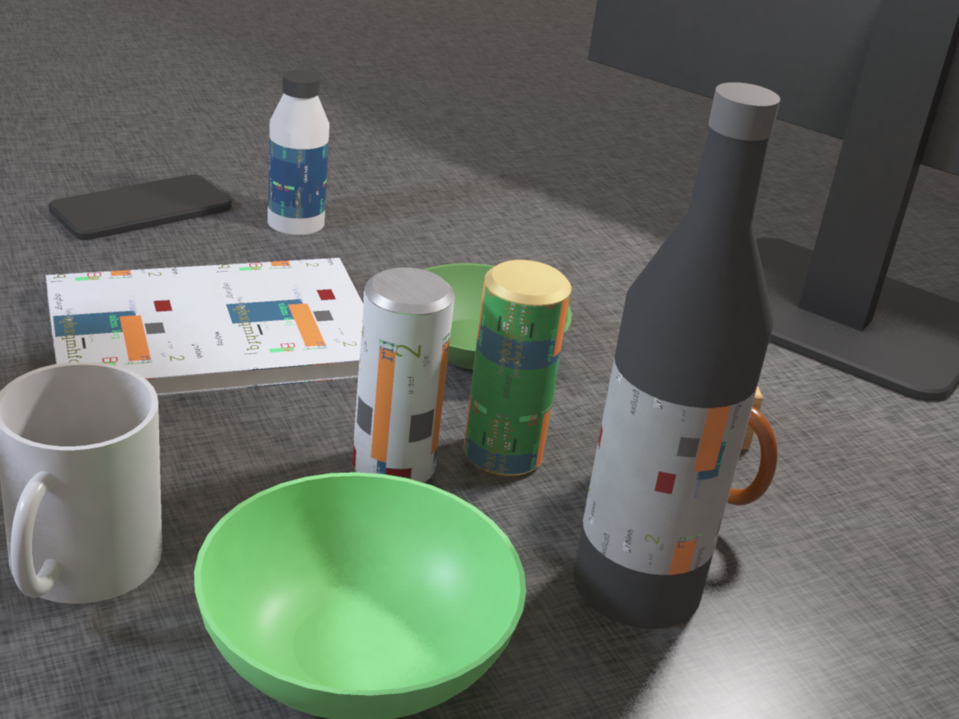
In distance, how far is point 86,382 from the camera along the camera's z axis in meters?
0.71

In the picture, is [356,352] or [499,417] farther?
[356,352]

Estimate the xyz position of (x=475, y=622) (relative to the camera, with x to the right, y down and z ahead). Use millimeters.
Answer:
(-2, 140, 688)

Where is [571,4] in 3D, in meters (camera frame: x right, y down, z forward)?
(0.127, -0.488, 1.772)

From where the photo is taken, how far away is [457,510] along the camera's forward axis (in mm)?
717

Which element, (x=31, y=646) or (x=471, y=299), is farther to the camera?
(x=471, y=299)

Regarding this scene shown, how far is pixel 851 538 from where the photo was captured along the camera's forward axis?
81.6 centimetres

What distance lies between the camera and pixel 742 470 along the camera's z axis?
2.845ft

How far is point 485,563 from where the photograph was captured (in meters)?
0.70

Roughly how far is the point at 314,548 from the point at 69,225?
0.46 m

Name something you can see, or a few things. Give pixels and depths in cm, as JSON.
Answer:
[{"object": "bottle", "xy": [682, 386], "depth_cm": 64.1}, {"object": "phone", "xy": [138, 206], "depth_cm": 108.6}]

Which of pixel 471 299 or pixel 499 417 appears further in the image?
pixel 471 299

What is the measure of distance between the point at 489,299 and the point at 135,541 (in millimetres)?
247

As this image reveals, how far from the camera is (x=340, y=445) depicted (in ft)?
2.76

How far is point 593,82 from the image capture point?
4.937 ft

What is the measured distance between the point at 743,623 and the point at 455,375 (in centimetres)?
29.1

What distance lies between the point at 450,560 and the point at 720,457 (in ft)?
0.53

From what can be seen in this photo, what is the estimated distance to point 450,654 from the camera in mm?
679
